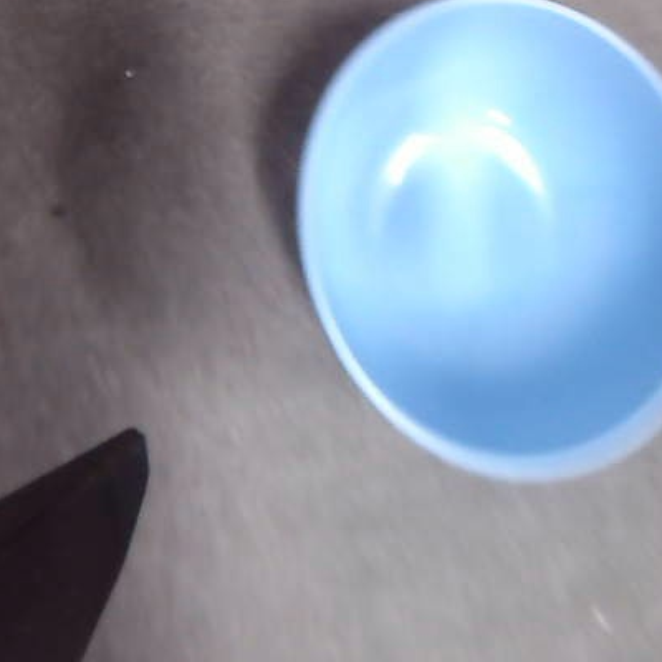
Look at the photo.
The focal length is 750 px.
tool tip to the bowl at [512, 244] along axis = 14.5cm.
sideways move to the bowl at [512, 244] = 2.9cm to the right.
